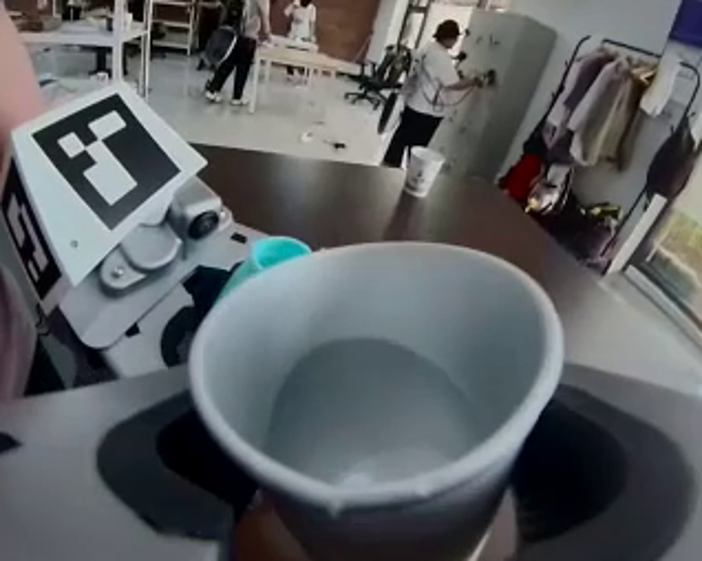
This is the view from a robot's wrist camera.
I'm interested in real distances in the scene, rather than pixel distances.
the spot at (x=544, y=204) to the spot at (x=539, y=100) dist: 1.17 m.
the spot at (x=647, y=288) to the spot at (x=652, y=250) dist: 0.30 m.
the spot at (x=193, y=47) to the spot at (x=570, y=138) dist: 6.10 m.
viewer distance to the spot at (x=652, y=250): 1.99 m.
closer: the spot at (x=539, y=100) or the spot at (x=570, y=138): The spot at (x=570, y=138).
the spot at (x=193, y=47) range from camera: 4.70 m.
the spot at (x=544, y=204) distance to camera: 2.20 m.
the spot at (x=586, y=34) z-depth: 1.84 m.
